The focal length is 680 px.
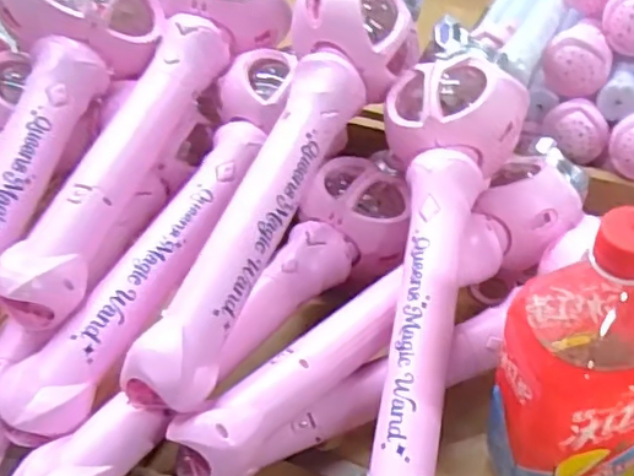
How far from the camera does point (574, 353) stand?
1.315ft

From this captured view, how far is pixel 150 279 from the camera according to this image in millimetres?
454

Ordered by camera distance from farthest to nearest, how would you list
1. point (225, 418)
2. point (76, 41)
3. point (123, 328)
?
1. point (76, 41)
2. point (123, 328)
3. point (225, 418)

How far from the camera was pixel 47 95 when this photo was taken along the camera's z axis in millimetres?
517

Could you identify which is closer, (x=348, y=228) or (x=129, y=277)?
(x=129, y=277)

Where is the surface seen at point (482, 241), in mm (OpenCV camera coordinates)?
(119, 2, 483)

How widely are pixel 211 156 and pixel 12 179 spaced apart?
0.411 feet

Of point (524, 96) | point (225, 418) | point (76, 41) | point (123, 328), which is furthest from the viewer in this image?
point (76, 41)

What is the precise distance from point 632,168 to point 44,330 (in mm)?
438

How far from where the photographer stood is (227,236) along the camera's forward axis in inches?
16.75

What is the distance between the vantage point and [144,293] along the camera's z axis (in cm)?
44.7

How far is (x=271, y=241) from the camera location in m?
0.43

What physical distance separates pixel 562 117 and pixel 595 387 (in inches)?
12.68

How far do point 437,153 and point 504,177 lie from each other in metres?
0.08

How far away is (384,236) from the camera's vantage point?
1.716 feet

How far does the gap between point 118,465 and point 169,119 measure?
0.817ft

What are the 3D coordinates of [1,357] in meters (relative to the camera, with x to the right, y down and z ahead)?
(-0.185, 0.074, 0.438)

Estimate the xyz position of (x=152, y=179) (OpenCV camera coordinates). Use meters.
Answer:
(-0.118, -0.040, 0.542)

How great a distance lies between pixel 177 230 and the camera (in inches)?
18.74

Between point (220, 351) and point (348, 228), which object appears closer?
point (220, 351)

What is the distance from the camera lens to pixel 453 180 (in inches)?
17.80

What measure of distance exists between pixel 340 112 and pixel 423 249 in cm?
11.5

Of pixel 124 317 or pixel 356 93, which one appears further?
pixel 356 93
